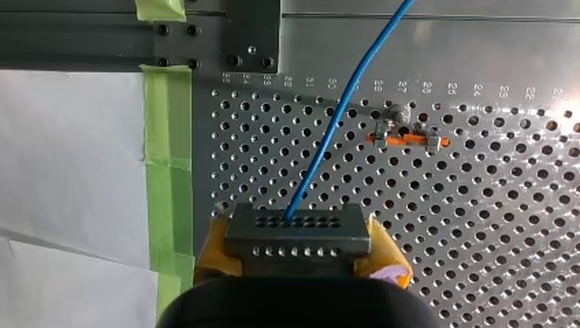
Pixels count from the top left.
Prompt: please estimate depth for the surface at 25,248
Response: 47.8cm

Prompt: Does the gap between the lens and the surface at 424,245 exceed 21cm?
Response: yes

Prompt: Okay, the surface at 480,21 versus the surface at 282,141: which one's closer to the camera?
Response: the surface at 480,21

Prompt: If I'm looking through this camera, how far away is the surface at 193,198?
Response: 41.8cm

Prompt: Estimate the depth separation of the surface at 19,175 relative to the surface at 356,115.
Response: 10.0cm

Prompt: What is the distance between the surface at 193,198 and the surface at 19,175, measured point to point?
Response: 21.3cm

Prompt: Give me the direct distance from the surface at 356,115 to the surface at 424,245.
Response: 13.4cm

